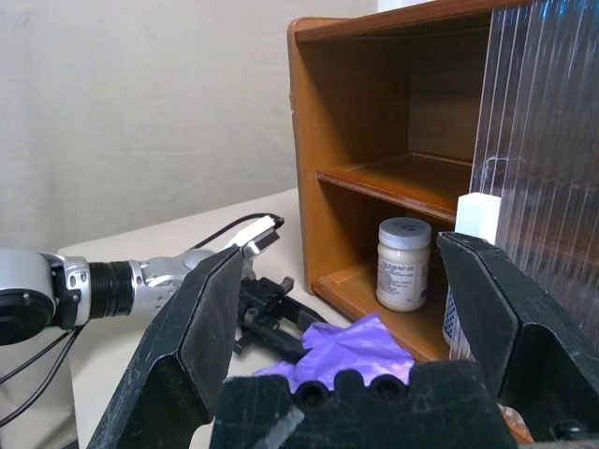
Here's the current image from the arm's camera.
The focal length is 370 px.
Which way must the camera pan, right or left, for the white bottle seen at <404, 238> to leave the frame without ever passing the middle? left
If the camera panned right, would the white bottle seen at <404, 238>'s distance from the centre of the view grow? no
